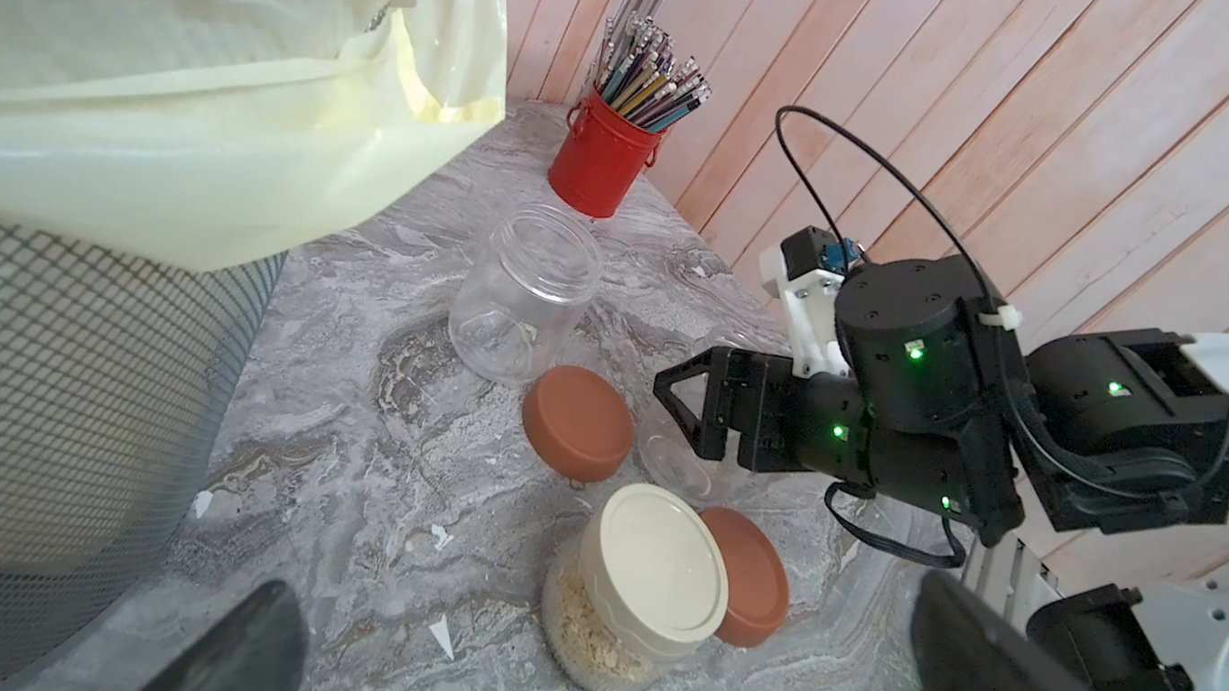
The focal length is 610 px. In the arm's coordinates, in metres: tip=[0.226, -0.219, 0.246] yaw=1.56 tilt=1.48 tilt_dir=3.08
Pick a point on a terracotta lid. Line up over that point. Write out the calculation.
Terracotta lid: pixel (575, 412)
Where the gripper would land: below the picture
Offset right in the picture ~ 0.083 m
Offset up in the picture ~ 0.253 m
Picture right, in the arm's axes = (cos(yaw), sin(yaw)) = (cos(1.56), sin(1.56)) = (0.011, 1.000)
Picture up, in the arm's axes = (-sin(yaw), cos(yaw)) = (-1.000, 0.011)
Move = offset right * picture right + offset up * picture up = 0.083 * (0.011, 1.000) + 0.253 * (-1.000, 0.011) = (-0.252, 0.086) m
Target = tip + move = (0.226, -0.219) + (-0.252, 0.086) = (-0.026, -0.133) m
Length of the move = sqrt((-0.252)**2 + 0.086**2) = 0.266 m
Lined up before the move (within 0.02 m)? 0.266 >= 0.02, so no
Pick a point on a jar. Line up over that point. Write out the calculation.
Jar: pixel (527, 288)
Where the gripper would land: below the picture
Offset right in the picture ~ 0.013 m
Offset up in the picture ~ 0.255 m
Picture right, in the arm's axes = (cos(yaw), sin(yaw)) = (cos(1.56), sin(1.56)) = (0.011, 1.000)
Picture up, in the arm's axes = (-sin(yaw), cos(yaw)) = (-1.000, 0.011)
Move = offset right * picture right + offset up * picture up = 0.013 * (0.011, 1.000) + 0.255 * (-1.000, 0.011) = (-0.255, 0.016) m
Target = tip + move = (0.226, -0.219) + (-0.255, 0.016) = (-0.029, -0.203) m
Length of the move = sqrt((-0.255)**2 + 0.016**2) = 0.256 m
Lined up before the move (within 0.02 m)? 0.256 >= 0.02, so no
